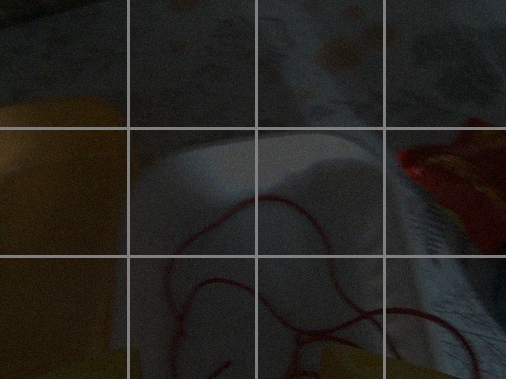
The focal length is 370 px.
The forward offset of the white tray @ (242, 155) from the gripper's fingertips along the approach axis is 16.8 cm.
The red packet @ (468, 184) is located 21.4 cm from the end effector's fingertips.
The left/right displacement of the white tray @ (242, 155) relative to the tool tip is 1.1 cm to the right.
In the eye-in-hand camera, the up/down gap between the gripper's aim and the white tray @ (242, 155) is 1.1 cm up.
